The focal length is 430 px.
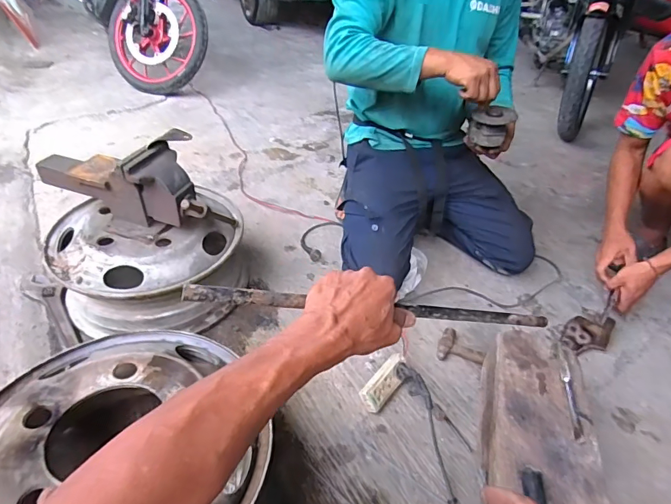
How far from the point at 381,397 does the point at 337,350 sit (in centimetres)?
53.5

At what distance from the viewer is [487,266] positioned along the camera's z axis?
1277 millimetres

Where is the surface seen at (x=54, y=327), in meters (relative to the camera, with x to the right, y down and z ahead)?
(-0.665, 0.178, 1.021)

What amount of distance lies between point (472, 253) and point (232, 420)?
103.7cm

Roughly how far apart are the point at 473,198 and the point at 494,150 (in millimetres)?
207

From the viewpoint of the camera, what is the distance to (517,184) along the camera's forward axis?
1748mm

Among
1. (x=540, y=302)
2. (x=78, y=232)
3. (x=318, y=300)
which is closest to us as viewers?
(x=318, y=300)

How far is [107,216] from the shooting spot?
1020 millimetres

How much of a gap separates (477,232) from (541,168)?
0.927 meters

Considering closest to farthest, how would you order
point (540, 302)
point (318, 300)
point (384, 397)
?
point (318, 300) → point (384, 397) → point (540, 302)

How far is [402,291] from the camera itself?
1.134 metres

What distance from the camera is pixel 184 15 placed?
233.0cm

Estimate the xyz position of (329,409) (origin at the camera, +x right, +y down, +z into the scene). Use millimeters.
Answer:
(-12, 325, 889)

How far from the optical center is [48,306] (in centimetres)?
106.3

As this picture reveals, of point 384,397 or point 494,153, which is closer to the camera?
point 384,397

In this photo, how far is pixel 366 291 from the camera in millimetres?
441

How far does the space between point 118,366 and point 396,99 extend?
0.850m

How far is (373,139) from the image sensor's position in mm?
1136

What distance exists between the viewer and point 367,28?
931 mm

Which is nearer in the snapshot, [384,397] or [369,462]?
[369,462]

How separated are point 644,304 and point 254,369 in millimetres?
1226

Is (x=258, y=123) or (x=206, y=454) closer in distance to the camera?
(x=206, y=454)

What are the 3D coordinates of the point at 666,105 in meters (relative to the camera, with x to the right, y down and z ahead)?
(0.821, -0.363, 1.070)
